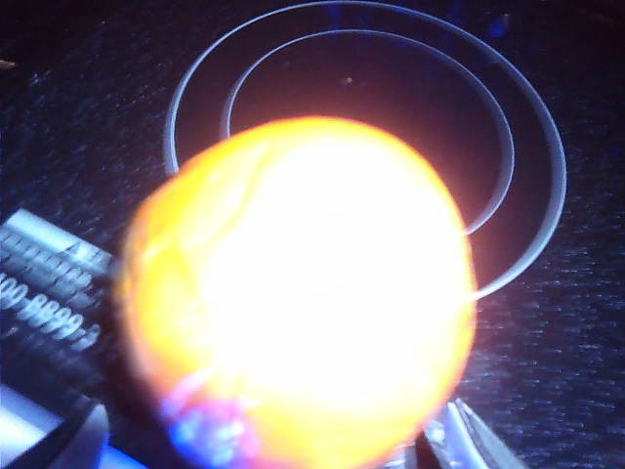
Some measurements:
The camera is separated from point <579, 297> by 154 mm.
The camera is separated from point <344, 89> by 189 mm.
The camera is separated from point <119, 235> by 149 mm.
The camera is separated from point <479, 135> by 184 mm.
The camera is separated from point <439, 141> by 181 mm.
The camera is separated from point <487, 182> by 174 mm.
